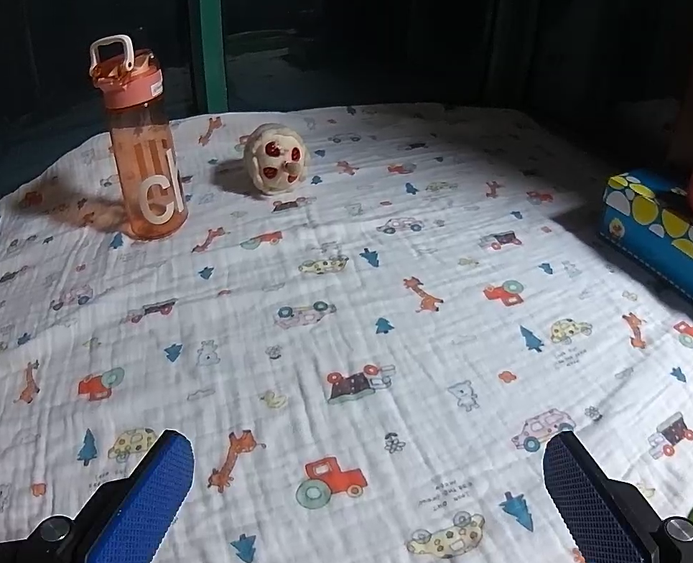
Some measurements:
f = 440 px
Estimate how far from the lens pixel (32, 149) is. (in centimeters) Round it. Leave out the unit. 56
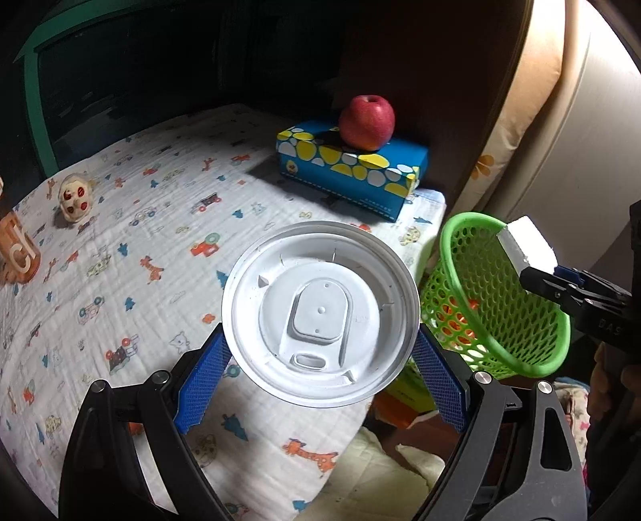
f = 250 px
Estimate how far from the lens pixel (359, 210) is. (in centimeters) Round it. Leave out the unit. 38
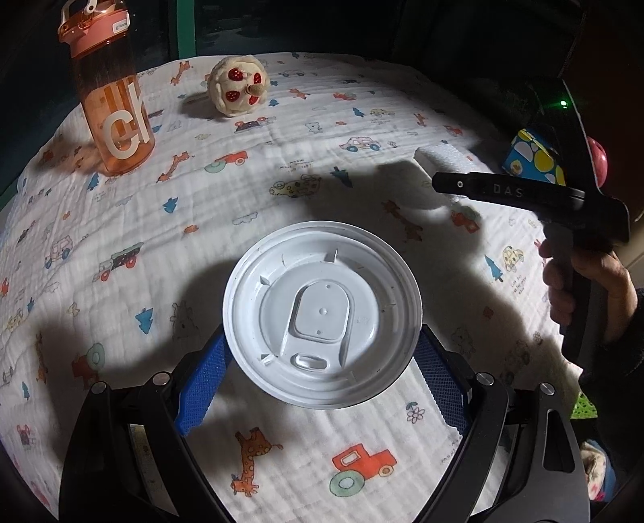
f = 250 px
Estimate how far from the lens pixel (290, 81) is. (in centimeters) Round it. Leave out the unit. 37
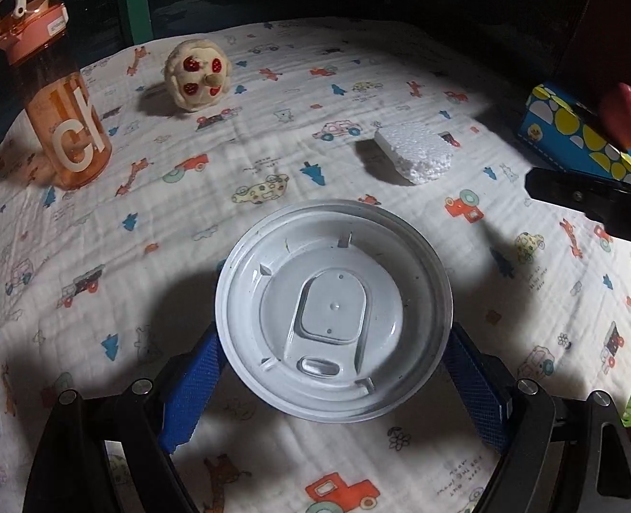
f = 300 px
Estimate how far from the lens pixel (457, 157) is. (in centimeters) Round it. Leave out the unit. 28
